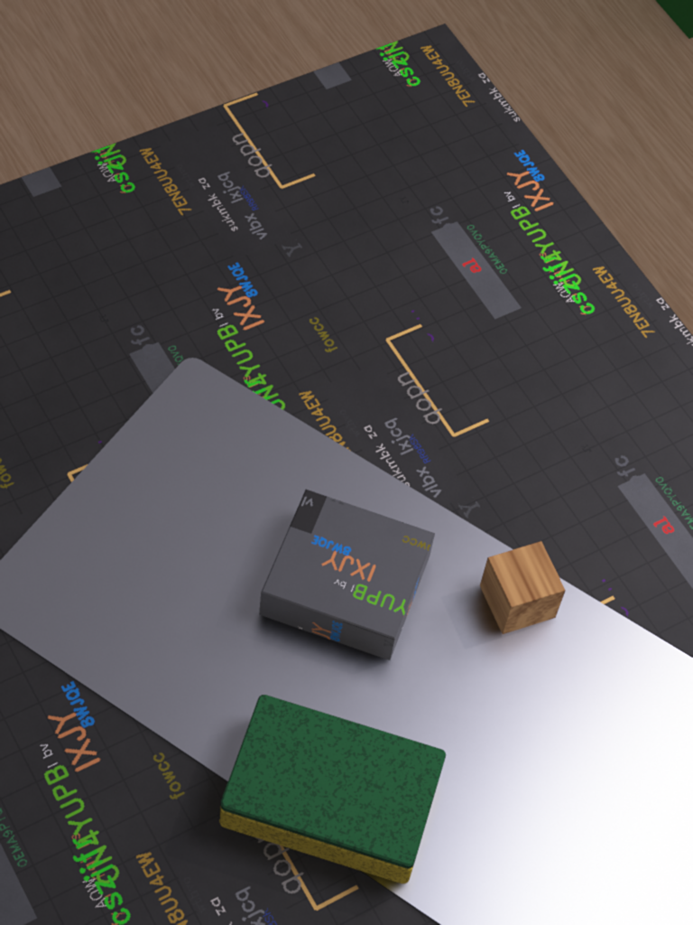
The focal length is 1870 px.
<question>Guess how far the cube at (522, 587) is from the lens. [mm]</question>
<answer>Approximately 1061mm.</answer>
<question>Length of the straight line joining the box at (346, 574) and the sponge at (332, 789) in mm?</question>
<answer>Approximately 131mm.</answer>
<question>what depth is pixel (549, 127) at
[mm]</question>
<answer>Approximately 2440mm.</answer>
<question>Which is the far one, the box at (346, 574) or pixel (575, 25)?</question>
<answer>Pixel (575, 25).</answer>
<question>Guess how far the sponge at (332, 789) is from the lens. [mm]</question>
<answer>Approximately 991mm.</answer>
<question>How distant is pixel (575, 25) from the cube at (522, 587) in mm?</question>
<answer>Approximately 1638mm.</answer>
